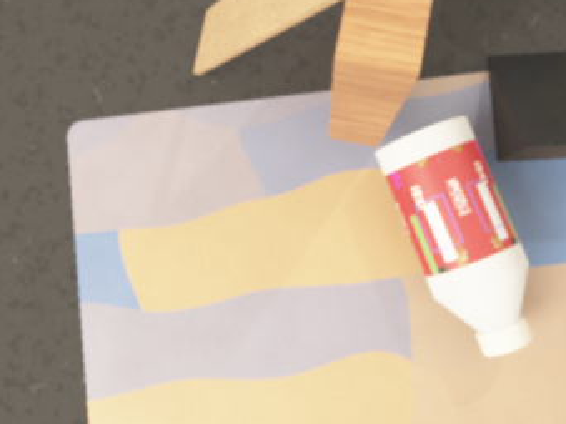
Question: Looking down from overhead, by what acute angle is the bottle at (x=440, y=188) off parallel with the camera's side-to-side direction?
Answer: approximately 69°

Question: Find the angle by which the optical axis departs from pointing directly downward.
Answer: approximately 4°

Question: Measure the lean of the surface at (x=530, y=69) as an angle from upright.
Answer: approximately 46°

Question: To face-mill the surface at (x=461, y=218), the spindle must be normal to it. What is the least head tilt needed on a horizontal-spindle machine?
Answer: approximately 86°

